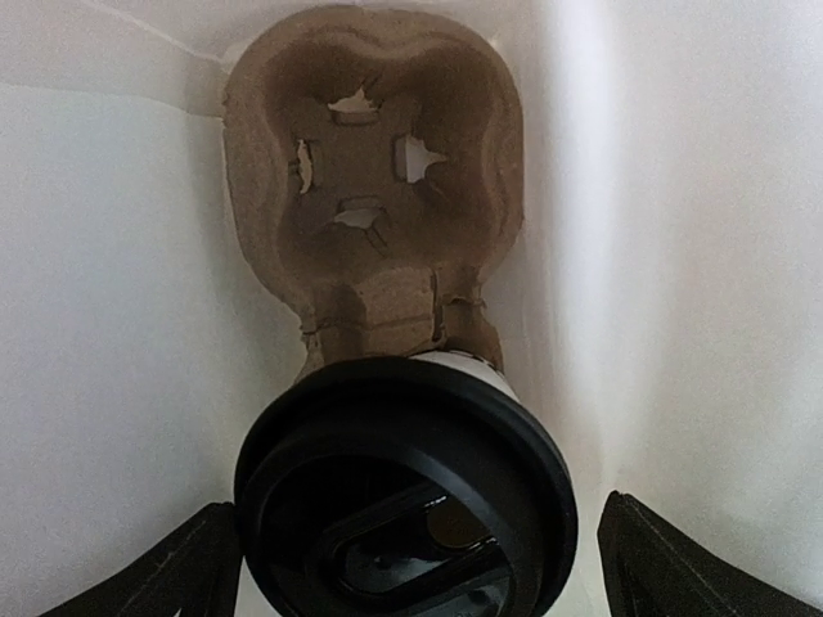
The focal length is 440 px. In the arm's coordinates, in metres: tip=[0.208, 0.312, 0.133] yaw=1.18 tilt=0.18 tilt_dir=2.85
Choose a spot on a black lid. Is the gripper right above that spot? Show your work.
Black lid: at (355, 526)
Where the gripper would land: (419, 529)
Offset right in the picture: about -0.014 m
Offset up in the picture: about 0.010 m
Picture right, in the arm's axes = (cos(yaw), sin(yaw)) = (cos(1.18), sin(1.18)) = (0.381, 0.925)
Picture up, in the arm's axes = (-sin(yaw), cos(yaw)) = (-0.925, 0.381)
Move = offset right * picture right + offset up * picture up = -0.014 * (0.381, 0.925) + 0.010 * (-0.925, 0.381) = (-0.015, -0.009) m
Goal = tip + move = (0.208, 0.312) + (-0.015, -0.009) = (0.193, 0.303) m
Length of the move = sqrt((-0.015)^2 + (-0.009)^2) = 0.017 m
Lined up (within 0.02 m)? 0.017 < 0.02, so yes
